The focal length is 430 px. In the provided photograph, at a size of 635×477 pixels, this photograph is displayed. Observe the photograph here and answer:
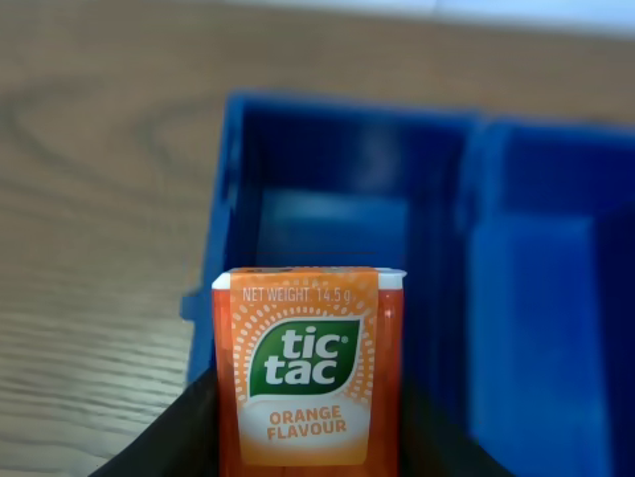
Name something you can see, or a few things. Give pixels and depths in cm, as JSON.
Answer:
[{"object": "small orange candy box", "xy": [310, 378], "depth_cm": 7.1}]

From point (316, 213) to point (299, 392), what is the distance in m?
0.17

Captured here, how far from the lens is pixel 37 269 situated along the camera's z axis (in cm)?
21.5

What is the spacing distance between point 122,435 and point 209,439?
163 millimetres

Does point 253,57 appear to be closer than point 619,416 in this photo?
No

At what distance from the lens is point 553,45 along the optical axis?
0.29m

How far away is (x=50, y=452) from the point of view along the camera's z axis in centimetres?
19.2

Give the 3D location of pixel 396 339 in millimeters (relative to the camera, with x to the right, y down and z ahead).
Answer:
(13, 17, 72)

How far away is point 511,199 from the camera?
22.8 centimetres

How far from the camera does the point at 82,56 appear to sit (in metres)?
0.25

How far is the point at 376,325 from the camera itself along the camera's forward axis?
0.07 m

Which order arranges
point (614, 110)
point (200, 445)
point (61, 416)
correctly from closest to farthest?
point (200, 445) < point (61, 416) < point (614, 110)

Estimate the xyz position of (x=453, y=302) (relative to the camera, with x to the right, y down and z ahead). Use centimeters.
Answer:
(5.2, 2.5, 16.8)

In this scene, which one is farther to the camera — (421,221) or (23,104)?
(23,104)

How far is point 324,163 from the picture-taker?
0.666 ft

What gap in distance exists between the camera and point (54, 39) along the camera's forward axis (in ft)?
0.83

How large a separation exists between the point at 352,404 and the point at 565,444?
19.6 centimetres

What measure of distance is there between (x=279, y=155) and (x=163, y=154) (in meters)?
0.08
